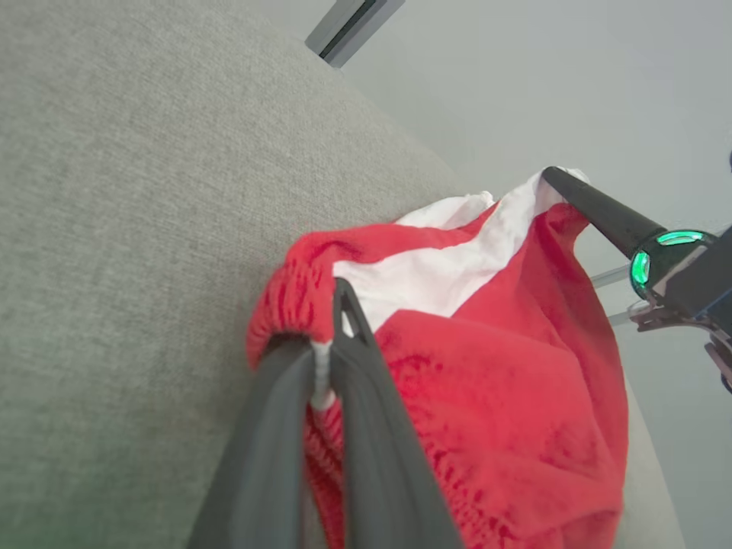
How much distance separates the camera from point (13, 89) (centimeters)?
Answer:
Point (13, 89) sits about 9.2 centimeters away.
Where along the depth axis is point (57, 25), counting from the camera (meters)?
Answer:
About 0.110 meters from the camera.
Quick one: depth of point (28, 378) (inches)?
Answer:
2.9 inches, roughly.
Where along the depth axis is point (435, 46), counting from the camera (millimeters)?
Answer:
550 millimeters from the camera.
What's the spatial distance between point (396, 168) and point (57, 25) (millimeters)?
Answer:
189 millimeters or so.
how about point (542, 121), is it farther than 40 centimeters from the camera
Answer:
yes
